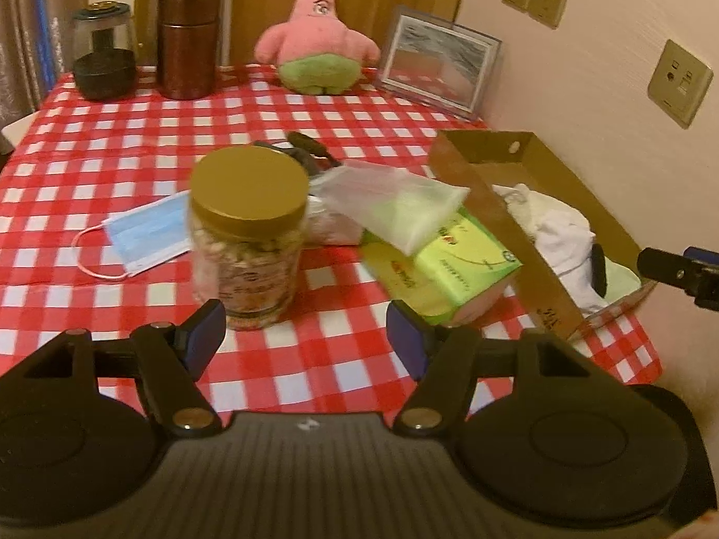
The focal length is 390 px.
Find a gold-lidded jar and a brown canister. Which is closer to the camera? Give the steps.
Gold-lidded jar: pixel (249, 194), depth ≈ 27.6 cm
Brown canister: pixel (188, 8), depth ≈ 53.9 cm
Depths: 27.6 < 53.9
Answer: gold-lidded jar
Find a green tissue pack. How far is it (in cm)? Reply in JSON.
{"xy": [454, 278], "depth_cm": 30.0}
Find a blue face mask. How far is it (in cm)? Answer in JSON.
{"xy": [151, 234], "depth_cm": 40.6}
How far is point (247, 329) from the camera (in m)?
0.339
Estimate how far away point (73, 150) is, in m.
0.492
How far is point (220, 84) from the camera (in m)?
0.687
